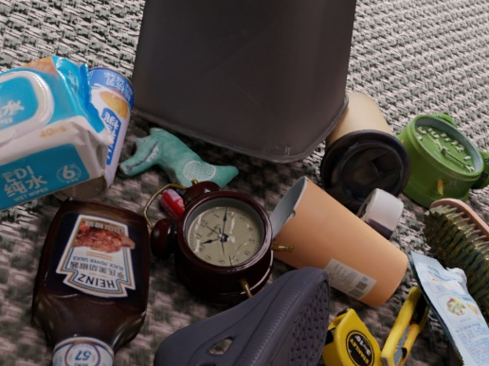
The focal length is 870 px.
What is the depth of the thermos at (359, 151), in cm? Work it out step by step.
Edges: (357, 91), (357, 212)
Real span across the line of sight: about 12.8 cm
Apparent span = 212 - 91 = 121 px
Depth = focal length * real span / apparent span = 870 * 12.8 / 121 = 92.0 cm
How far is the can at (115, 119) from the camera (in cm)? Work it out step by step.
Edges: (116, 71), (81, 199)
Real span across the line of sight: about 11.3 cm
Apparent span = sqrt((116 - 81)^2 + (199 - 71)^2) = 133 px
Depth = focal length * real span / apparent span = 870 * 11.3 / 133 = 73.9 cm
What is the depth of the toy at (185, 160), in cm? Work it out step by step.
Edges: (132, 154), (238, 173)
Real span across the line of sight: about 9.7 cm
Apparent span = sqrt((238 - 132)^2 + (173 - 154)^2) = 108 px
Depth = focal length * real span / apparent span = 870 * 9.7 / 108 = 78.1 cm
